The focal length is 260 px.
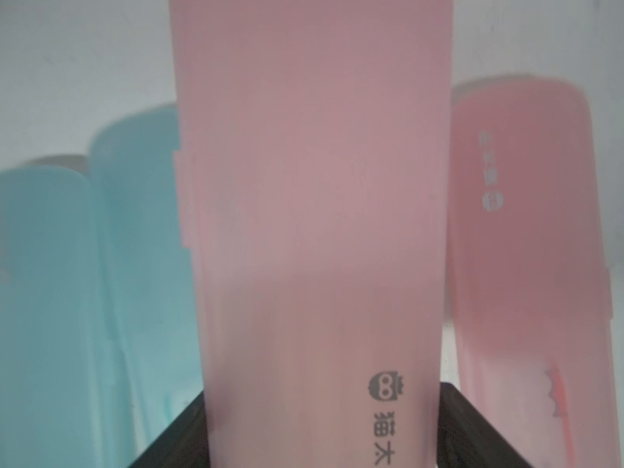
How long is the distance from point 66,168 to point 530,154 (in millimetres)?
278

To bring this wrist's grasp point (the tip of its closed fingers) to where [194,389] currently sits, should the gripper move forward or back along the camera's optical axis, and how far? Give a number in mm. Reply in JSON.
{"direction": "forward", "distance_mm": 64}

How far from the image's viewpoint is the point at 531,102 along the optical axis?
15.3 centimetres

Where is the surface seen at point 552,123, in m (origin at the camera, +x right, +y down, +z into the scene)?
(0.133, -0.057, 0.153)

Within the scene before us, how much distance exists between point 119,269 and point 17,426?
11.9 cm

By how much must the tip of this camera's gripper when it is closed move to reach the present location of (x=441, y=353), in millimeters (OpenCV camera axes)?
(74, 12, 61)

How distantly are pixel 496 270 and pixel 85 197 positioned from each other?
0.251 metres

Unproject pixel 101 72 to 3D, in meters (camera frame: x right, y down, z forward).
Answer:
(-0.131, -0.094, 0.160)

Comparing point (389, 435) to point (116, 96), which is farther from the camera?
point (116, 96)

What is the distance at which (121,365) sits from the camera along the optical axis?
158mm

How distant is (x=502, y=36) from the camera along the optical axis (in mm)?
154

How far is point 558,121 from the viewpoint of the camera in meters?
0.153

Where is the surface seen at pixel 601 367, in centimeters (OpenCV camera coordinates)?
(16.2, 7.0, 15.2)

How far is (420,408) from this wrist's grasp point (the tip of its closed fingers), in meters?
0.035

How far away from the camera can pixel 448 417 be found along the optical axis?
0.250 feet

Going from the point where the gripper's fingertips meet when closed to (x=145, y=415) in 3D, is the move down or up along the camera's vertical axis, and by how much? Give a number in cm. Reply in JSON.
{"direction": "down", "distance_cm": 5.4}

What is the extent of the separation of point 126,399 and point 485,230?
0.780 feet

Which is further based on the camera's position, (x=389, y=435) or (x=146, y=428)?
(x=146, y=428)

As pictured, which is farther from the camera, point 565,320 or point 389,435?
point 565,320

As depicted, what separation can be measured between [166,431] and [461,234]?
0.158 m

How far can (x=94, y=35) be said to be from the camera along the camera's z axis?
0.159 metres

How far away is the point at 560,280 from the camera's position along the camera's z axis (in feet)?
0.500

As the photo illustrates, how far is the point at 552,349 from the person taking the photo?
152 mm

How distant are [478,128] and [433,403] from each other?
0.458 ft

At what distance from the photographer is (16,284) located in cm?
16.0
